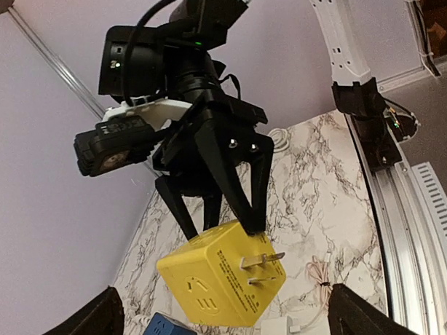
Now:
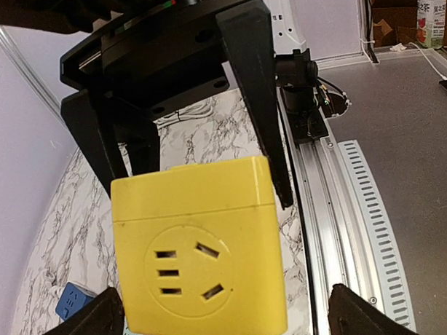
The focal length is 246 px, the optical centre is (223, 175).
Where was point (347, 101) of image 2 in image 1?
[416, 122]
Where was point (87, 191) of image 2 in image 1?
[171, 226]
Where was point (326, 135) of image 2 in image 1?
[400, 160]
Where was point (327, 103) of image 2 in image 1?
[397, 126]
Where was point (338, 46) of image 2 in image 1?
[399, 63]
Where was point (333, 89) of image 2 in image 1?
[401, 110]
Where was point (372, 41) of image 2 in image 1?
[430, 53]
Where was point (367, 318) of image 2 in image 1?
on the gripper
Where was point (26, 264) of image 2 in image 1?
hidden
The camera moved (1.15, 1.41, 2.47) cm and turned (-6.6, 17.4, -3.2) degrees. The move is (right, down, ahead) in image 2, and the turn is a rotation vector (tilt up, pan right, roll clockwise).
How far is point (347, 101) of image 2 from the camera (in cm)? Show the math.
In image 1: (416, 122)
Lens distortion: too large to triangulate
Estimated depth: about 46.8 cm
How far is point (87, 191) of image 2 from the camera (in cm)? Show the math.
In image 1: (171, 226)
Lens distortion: too large to triangulate
Estimated depth: about 60.1 cm
